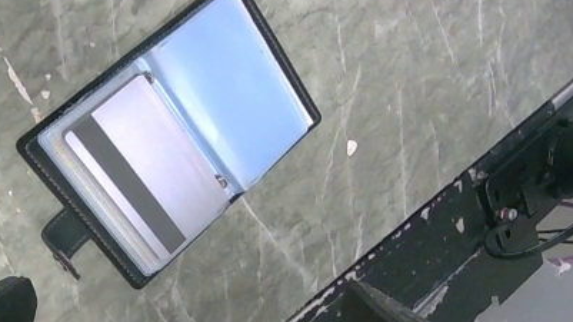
Prompt: Along the approach axis only, how far from the fingertips to the small strap? In inches, please.
Response: about 3.9 inches

Prompt: right of the claw: the small strap?
Response: no

